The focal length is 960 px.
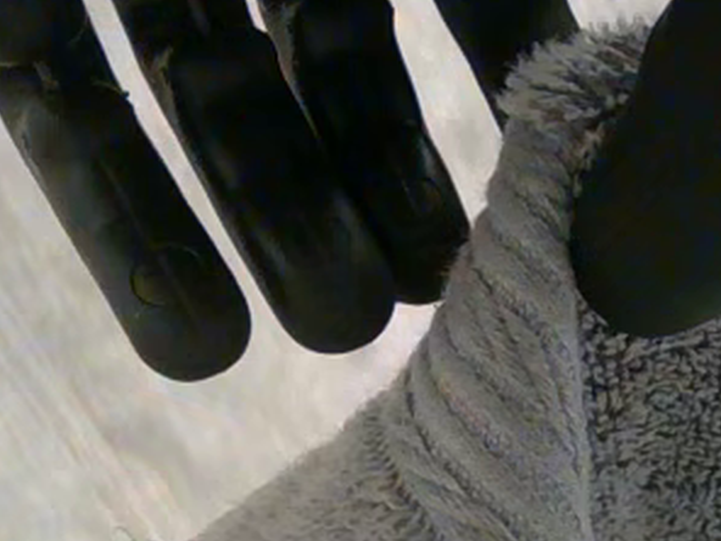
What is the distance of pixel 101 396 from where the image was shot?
672 mm

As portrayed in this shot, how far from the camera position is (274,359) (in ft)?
2.391

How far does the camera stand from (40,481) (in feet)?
2.124

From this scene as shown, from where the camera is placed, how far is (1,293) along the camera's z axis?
2.149 feet

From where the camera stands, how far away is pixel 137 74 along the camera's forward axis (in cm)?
71.3

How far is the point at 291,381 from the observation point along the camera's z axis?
2.401 feet

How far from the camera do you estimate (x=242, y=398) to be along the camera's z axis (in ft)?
2.343

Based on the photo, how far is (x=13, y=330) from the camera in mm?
654

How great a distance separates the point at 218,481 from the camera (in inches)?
27.46
